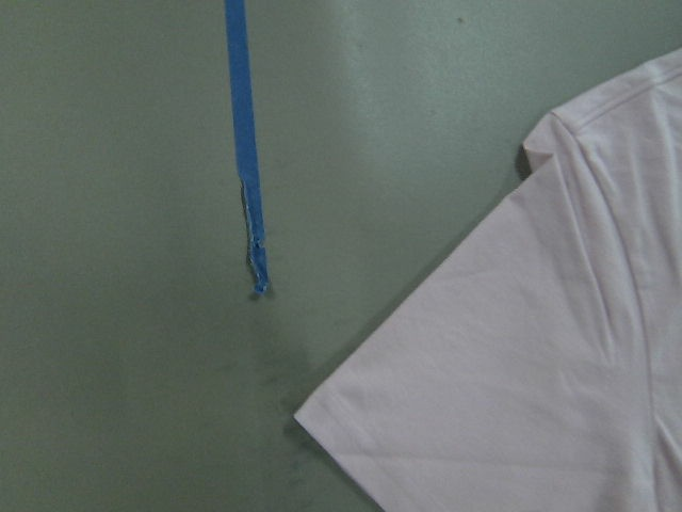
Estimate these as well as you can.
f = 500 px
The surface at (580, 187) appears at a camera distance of 26.5 cm.
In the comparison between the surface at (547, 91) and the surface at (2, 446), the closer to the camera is the surface at (2, 446).
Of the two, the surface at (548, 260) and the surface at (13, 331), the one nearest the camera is the surface at (13, 331).
